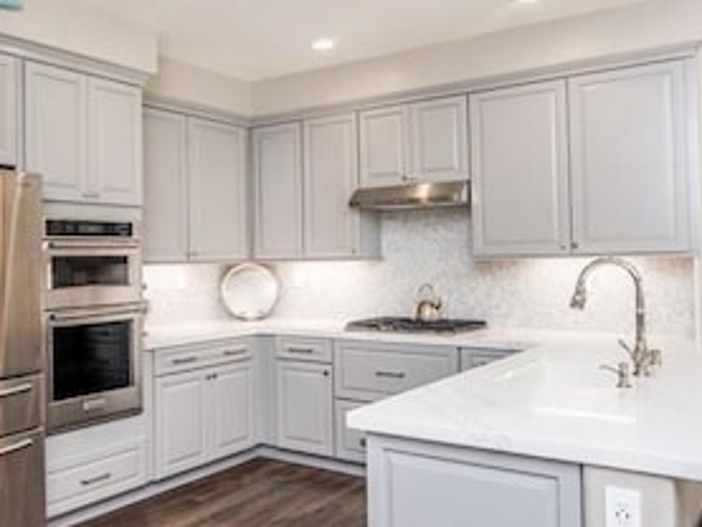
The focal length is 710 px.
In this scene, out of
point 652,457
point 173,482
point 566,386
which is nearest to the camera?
point 652,457

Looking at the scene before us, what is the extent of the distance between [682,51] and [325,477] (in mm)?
2963

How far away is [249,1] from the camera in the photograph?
3.51 m

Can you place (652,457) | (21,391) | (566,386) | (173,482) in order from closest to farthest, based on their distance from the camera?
(652,457), (566,386), (21,391), (173,482)

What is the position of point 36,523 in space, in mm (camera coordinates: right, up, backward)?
(-1354, -1115, -2897)

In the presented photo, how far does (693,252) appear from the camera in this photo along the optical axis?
3732 millimetres

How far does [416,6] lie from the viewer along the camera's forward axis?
146 inches

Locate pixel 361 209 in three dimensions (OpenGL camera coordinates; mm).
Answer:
(41, 350, -4667)

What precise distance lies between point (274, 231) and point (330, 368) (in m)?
1.12

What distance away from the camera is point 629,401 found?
2.14 m

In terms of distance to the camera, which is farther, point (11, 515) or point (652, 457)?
point (11, 515)

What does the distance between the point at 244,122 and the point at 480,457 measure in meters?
3.71

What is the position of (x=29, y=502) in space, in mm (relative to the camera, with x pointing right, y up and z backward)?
(-1376, -1020, -2873)

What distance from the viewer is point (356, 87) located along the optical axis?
4686mm

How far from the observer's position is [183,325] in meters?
4.78

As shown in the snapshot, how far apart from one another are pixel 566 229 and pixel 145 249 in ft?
7.89

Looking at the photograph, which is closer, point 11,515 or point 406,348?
point 11,515

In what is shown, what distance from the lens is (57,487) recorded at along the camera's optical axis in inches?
127

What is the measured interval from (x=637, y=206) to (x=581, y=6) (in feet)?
3.46

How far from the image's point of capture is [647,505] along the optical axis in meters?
1.62

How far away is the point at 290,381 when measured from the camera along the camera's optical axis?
450 centimetres

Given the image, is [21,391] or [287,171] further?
[287,171]

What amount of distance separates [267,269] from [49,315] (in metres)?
2.24
